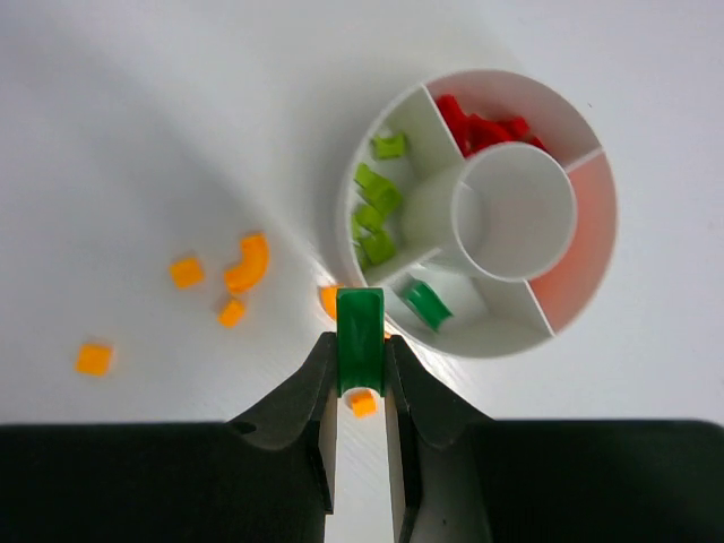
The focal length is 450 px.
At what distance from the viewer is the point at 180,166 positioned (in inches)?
11.08

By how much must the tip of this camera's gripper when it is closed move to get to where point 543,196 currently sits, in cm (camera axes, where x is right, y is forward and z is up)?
(8.8, 6.9, 6.1)

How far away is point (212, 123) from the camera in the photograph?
283mm

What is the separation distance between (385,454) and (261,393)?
0.10 meters

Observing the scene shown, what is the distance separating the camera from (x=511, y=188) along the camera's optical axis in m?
0.23

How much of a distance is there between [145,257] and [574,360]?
0.32 meters

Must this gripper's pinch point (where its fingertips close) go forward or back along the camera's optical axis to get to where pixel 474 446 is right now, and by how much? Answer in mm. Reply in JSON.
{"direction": "back", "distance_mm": 108}

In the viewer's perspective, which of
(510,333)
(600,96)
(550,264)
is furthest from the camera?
(600,96)

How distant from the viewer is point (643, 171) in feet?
1.13

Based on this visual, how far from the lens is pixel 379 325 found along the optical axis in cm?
15.3

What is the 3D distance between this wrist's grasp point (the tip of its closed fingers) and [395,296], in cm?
13.3

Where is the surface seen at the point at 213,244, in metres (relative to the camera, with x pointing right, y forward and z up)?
(-0.102, 0.288, 0.021)

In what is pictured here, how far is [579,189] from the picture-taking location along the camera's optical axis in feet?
0.81

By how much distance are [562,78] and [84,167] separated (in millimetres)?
333

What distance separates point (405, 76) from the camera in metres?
0.30

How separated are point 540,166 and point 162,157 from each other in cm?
22.4

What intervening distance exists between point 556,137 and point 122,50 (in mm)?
267

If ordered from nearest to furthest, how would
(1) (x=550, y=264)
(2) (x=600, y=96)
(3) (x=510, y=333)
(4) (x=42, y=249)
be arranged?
(1) (x=550, y=264)
(3) (x=510, y=333)
(4) (x=42, y=249)
(2) (x=600, y=96)

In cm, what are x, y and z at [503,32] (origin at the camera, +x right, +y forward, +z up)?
(9.6, 31.5, 17.5)

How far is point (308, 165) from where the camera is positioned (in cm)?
29.6

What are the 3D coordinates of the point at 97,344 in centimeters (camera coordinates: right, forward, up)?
(-17.2, 27.9, -4.3)

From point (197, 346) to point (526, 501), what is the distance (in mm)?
290

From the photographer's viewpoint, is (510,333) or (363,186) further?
(363,186)

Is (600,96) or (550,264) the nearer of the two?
(550,264)

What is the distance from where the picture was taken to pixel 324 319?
305mm

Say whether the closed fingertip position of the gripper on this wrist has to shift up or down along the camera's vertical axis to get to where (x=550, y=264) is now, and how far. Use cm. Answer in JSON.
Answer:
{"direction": "up", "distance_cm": 2.8}
